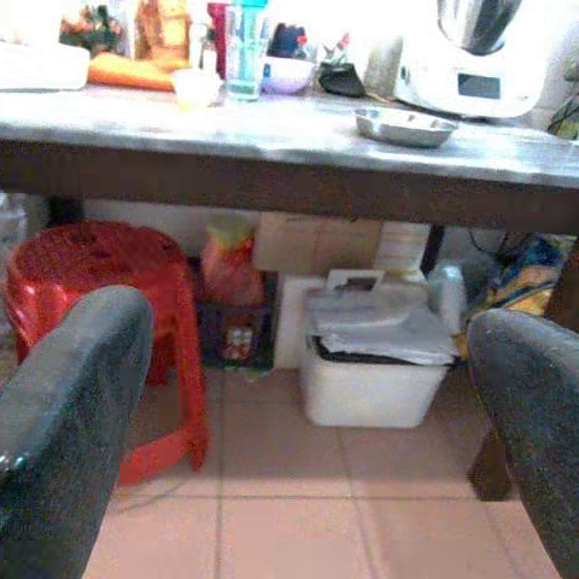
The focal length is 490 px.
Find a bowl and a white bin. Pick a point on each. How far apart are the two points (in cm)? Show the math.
Bowl: at (390, 126), depth ≈ 64.7 cm
White bin: at (344, 392), depth ≈ 110.6 cm
Offset in the image plane ≈ 45.0 cm
Depth offset = 110.6 - 64.7 = 45.9 cm
Straight-line distance = √(offset in the image plane² + depth offset²) = √(45.0² + 45.9²) = 64.3 cm
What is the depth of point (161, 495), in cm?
97.3
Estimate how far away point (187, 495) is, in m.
0.978
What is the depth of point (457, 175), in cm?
61.5
